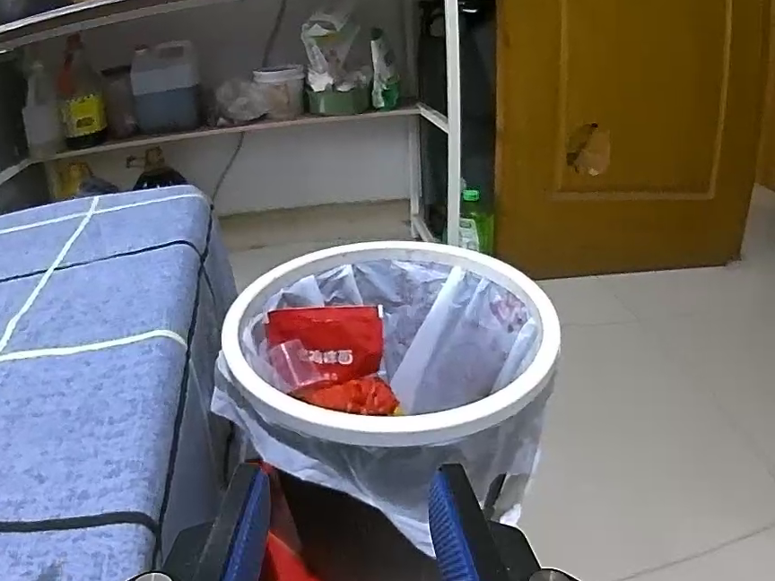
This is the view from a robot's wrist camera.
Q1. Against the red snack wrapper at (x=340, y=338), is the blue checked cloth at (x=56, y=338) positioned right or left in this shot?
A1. Left.

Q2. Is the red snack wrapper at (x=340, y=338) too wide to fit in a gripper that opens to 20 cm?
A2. No.

